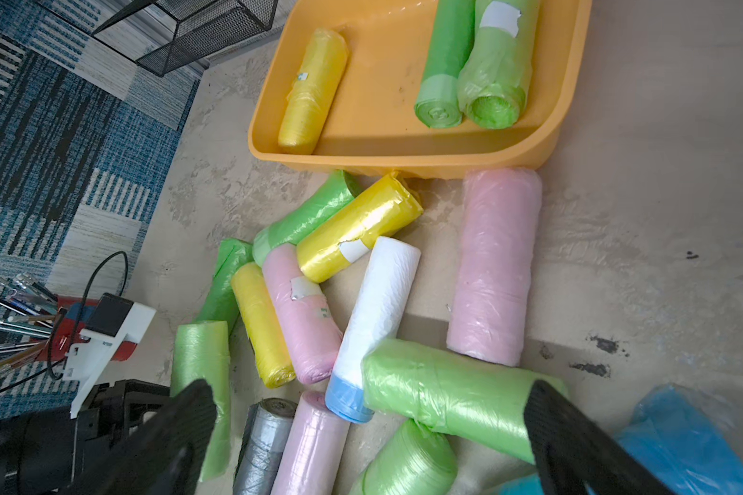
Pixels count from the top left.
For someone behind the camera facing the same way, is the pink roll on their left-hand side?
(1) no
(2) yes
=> (1) no
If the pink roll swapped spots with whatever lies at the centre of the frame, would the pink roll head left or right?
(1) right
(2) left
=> (2) left
